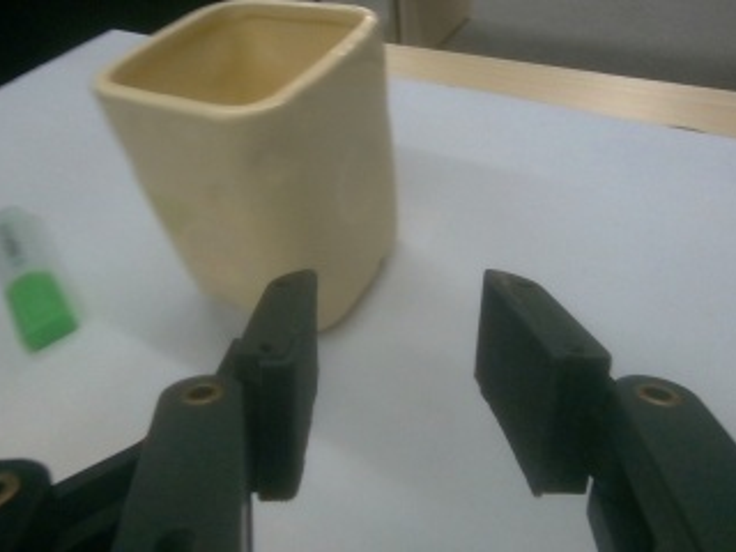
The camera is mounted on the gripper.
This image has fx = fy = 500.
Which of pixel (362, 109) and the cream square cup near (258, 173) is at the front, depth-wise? It's the cream square cup near (258, 173).
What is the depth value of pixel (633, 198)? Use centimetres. 26.5 cm, roughly.
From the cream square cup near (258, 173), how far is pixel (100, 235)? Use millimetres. The distance is about 183 mm.
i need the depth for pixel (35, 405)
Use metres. It's 0.212 m away.
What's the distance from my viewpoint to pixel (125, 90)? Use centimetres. Its depth is about 15.7 cm.
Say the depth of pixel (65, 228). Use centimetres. Around 29.5 cm.
